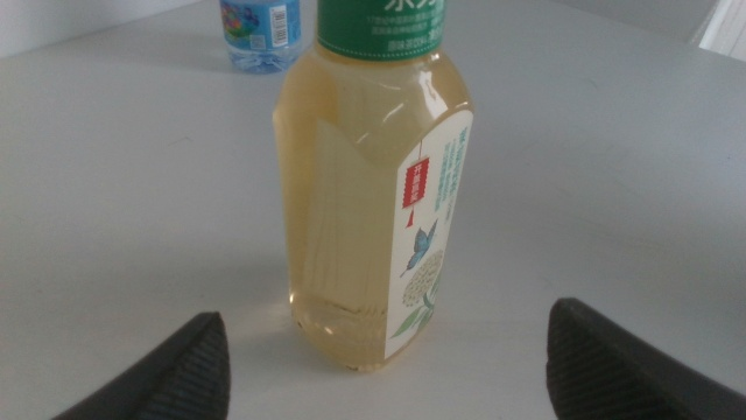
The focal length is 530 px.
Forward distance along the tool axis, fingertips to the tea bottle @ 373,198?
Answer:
6.6 centimetres
